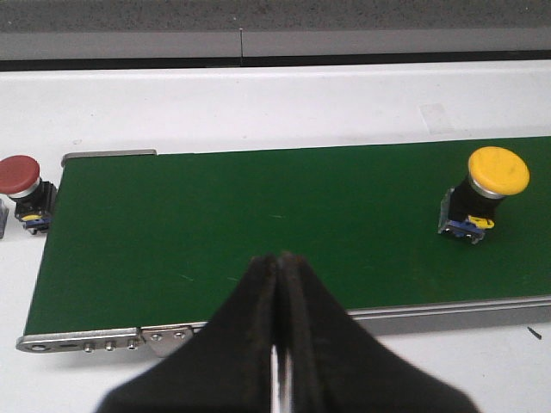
Measured point to point, the surface at x=89, y=328 and the surface at x=353, y=220 are 8.0 inches apart.
The surface at x=353, y=220 and the surface at x=499, y=168 differ in depth, and the closer of them is the surface at x=499, y=168.
The distance from the camera to the surface at x=242, y=174 is 14.1 inches.
The real-world distance between the surface at x=242, y=174 and the surface at x=18, y=283 is approximately 8.4 inches.
In the depth comparison of the surface at x=18, y=283 and the surface at x=89, y=328, the closer one is the surface at x=89, y=328.
